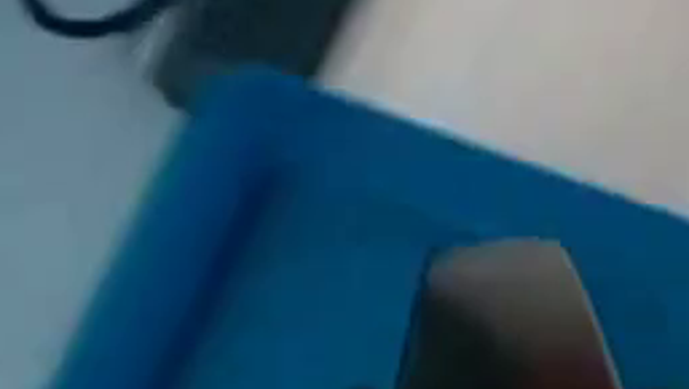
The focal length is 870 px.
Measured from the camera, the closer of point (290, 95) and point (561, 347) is point (561, 347).
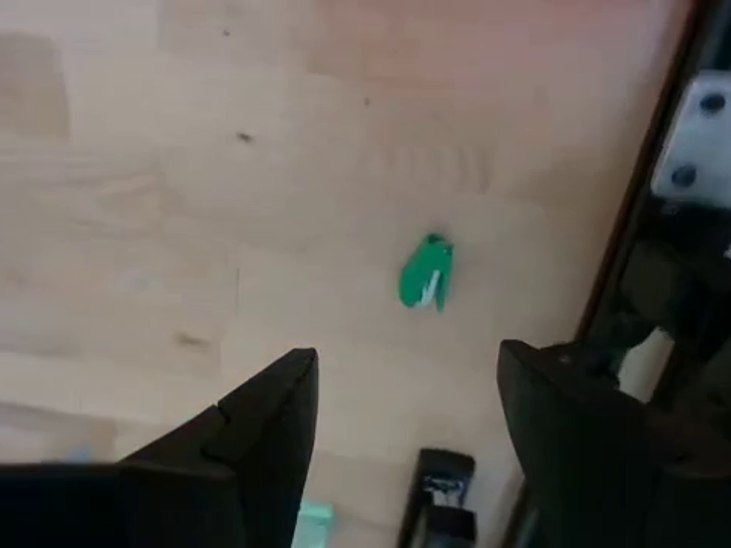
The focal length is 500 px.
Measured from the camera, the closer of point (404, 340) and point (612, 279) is point (612, 279).
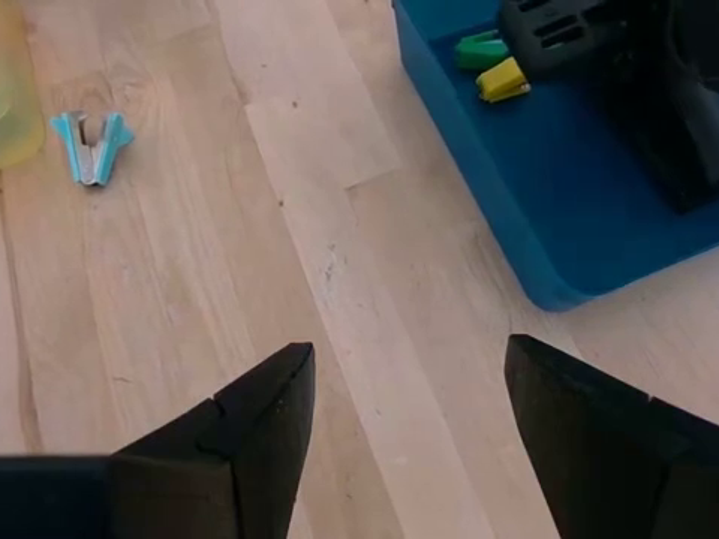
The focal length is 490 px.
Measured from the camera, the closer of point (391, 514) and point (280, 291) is point (391, 514).
